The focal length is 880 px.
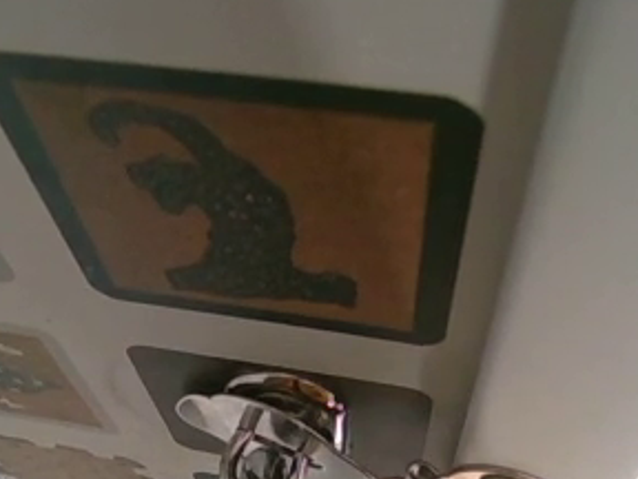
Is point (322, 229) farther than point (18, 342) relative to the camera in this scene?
No

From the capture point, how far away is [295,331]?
0.07 metres

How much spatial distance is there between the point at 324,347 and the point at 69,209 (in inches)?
0.91

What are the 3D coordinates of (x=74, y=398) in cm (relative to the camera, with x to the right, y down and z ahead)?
(-2.7, 1.7, 9.4)

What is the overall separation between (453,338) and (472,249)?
11 millimetres

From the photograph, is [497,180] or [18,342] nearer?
[497,180]

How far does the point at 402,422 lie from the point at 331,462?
0.01m

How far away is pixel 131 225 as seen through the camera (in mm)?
64

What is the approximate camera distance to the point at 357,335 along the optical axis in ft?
0.23

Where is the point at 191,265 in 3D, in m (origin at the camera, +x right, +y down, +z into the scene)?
(-0.010, 0.002, 0.066)

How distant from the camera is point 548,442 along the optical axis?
7.3 cm

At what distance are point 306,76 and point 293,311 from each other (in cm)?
2.4

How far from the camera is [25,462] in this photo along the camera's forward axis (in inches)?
4.67

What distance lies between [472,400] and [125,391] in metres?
0.04

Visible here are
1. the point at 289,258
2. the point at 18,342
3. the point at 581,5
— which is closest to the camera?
the point at 581,5

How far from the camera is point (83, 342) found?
8.1 cm

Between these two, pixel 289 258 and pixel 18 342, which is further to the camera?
pixel 18 342

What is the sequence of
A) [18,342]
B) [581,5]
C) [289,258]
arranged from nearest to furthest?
[581,5], [289,258], [18,342]

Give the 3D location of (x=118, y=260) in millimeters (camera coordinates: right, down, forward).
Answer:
(-16, 2, 68)

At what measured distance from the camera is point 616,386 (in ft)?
0.21

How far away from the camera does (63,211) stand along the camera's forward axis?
0.07 meters

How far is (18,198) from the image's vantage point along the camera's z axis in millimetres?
65
